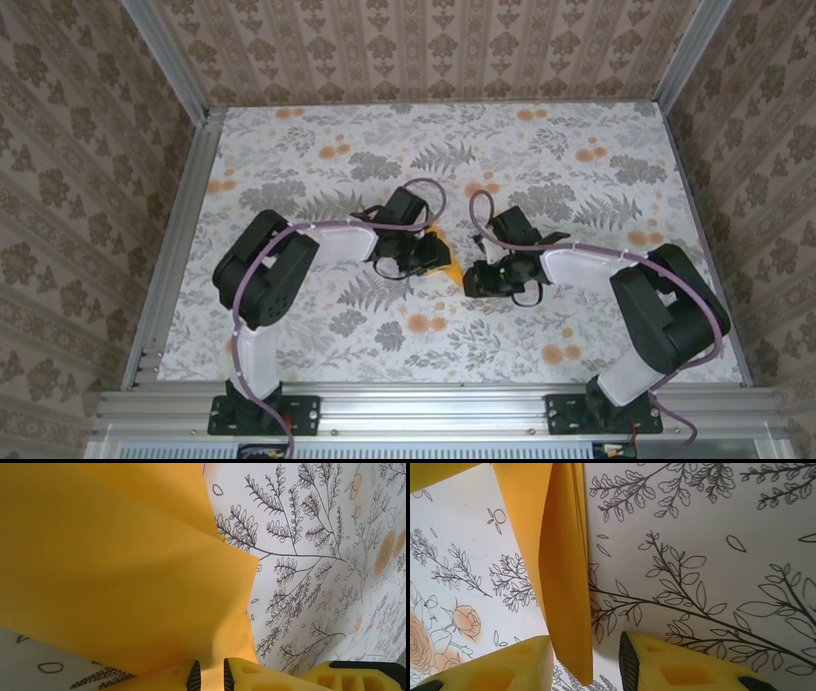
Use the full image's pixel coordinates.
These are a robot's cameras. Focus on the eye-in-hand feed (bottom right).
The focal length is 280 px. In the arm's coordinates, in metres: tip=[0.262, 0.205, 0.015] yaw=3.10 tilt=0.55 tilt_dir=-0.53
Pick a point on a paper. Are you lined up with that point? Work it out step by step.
Paper: pixel (562, 561)
Where the gripper would land: (593, 643)
Gap right in the image ≈ -0.011 m
Gap up in the image ≈ 0.028 m
Image right, in the arm's axes = (cos(yaw), sin(yaw)) = (cos(3.10), sin(3.10)) = (-0.999, 0.042)
Image up, in the arm's axes = (-sin(yaw), cos(yaw)) = (-0.042, -0.999)
Move = gap right * image right + gap up * image up = -0.011 * (-0.999, 0.042) + 0.028 * (-0.042, -0.999) = (0.010, -0.028) m
New position = tip + move = (0.262, 0.205) + (0.010, -0.028) = (0.272, 0.177) m
Length of the move = sqrt(0.010^2 + (-0.028)^2) = 0.030 m
Lined up (within 0.02 m)? 0.030 >= 0.02, so no
